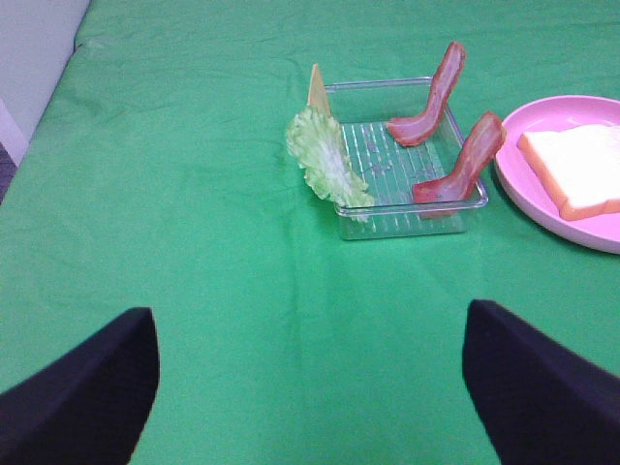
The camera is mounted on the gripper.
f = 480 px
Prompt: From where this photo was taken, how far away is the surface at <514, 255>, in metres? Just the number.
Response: 0.435

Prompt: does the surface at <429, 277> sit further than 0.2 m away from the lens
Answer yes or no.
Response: yes

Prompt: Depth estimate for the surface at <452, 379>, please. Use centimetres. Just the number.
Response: 36.2

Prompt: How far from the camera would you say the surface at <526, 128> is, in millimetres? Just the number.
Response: 529

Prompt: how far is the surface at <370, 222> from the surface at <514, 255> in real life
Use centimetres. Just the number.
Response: 13.2

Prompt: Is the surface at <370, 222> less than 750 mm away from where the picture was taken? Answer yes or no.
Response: yes

